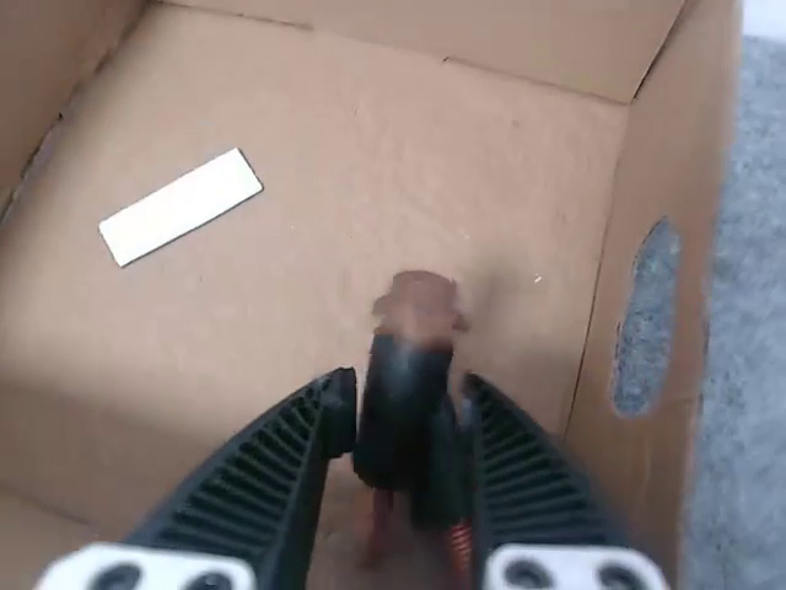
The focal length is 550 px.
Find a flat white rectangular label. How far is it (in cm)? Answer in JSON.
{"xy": [181, 205], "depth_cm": 18.1}
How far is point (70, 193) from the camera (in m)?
0.183
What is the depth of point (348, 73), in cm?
20.0
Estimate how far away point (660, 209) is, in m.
0.139
